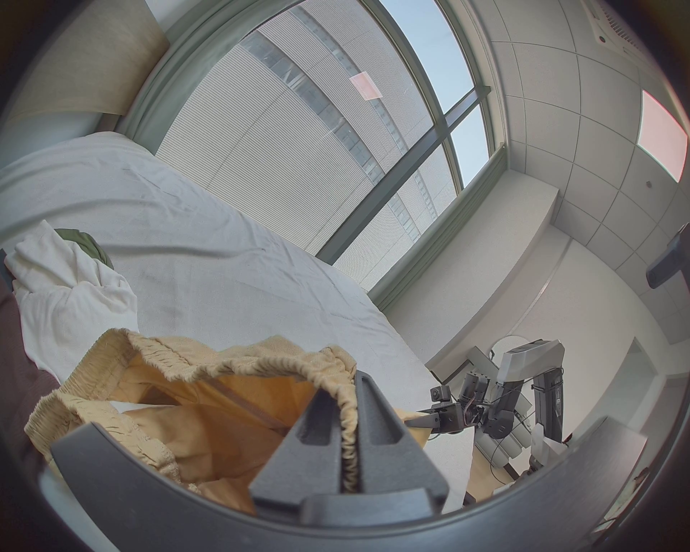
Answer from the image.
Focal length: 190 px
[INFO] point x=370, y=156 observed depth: 127 cm
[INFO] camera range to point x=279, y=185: 109 cm
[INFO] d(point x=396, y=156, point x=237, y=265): 150 cm
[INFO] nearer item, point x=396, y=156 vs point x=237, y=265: point x=237, y=265
